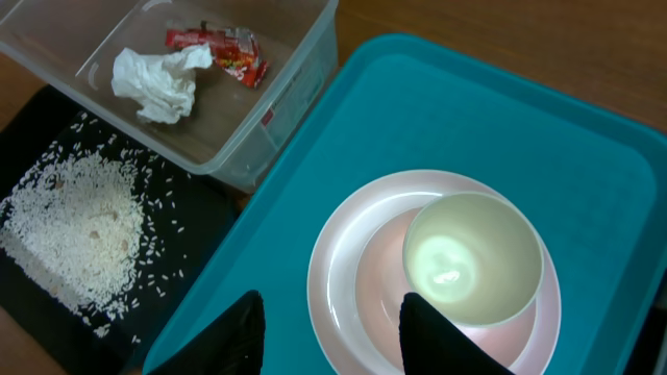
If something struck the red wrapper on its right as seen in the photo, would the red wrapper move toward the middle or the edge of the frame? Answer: the edge
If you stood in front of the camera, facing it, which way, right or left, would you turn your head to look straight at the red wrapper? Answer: right
